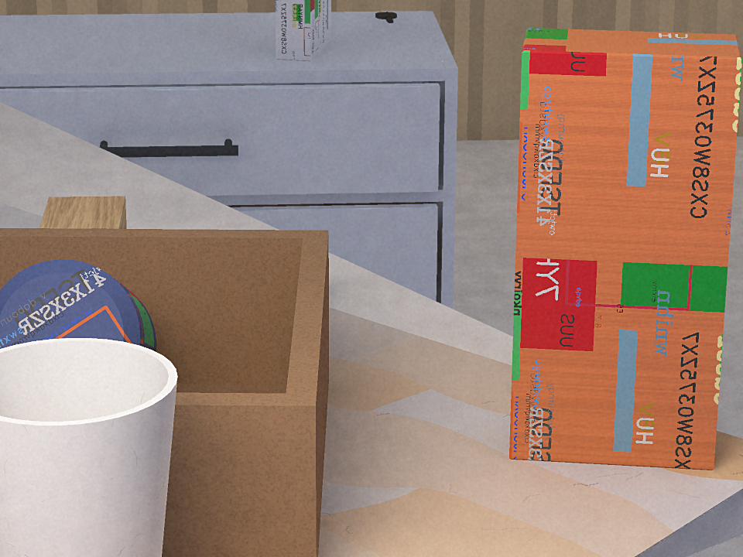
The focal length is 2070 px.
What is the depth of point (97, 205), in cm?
105.2
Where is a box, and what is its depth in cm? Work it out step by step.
Location: (622, 245)
Opposite edges: (617, 464), (632, 31)
Apparent size = √((632 - 617)² + (464 - 31)²) = 433 px
True size ≈ 18.5 cm
Distance = focal length × true size / apparent size = 2070 × 18.5 / 433 = 88.4 cm
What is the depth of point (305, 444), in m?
0.767
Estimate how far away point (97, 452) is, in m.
0.677
